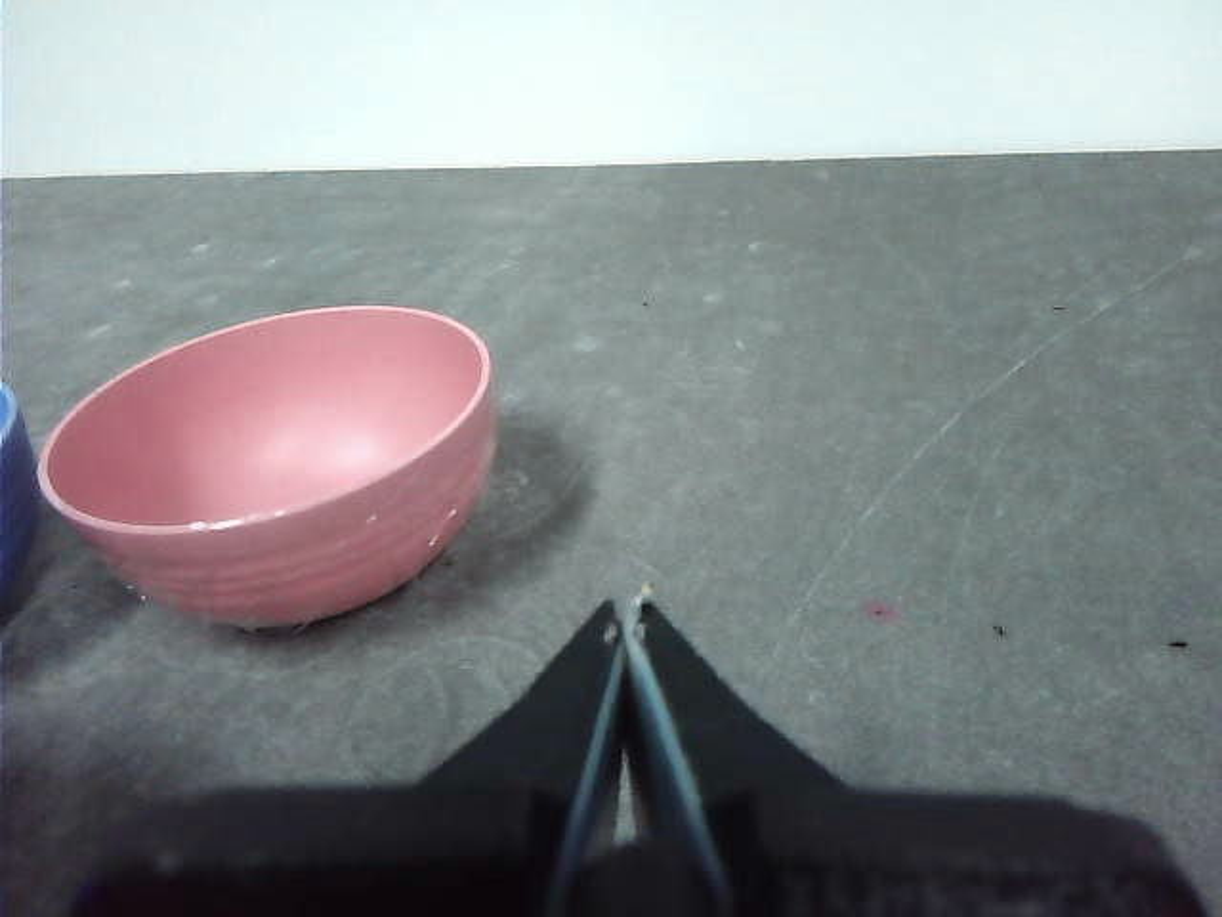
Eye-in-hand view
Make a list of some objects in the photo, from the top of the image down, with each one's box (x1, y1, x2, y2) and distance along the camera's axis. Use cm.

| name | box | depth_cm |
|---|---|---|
| pink bowl | [38, 306, 495, 627] | 36.7 |
| blue bowl | [0, 386, 38, 600] | 30.2 |

